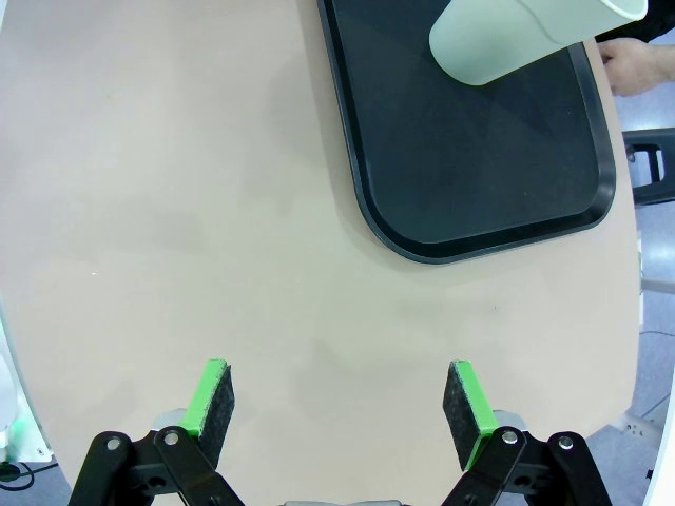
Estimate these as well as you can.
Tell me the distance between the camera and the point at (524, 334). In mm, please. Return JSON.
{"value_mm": 303}

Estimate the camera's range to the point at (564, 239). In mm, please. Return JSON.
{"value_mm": 305}

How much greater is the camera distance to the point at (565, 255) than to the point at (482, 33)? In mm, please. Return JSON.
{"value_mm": 109}

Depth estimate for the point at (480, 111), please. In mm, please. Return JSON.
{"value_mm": 277}

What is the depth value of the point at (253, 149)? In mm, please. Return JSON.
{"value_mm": 252}

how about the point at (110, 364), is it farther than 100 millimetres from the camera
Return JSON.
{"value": true}

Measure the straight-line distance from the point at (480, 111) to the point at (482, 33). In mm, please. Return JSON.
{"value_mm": 86}

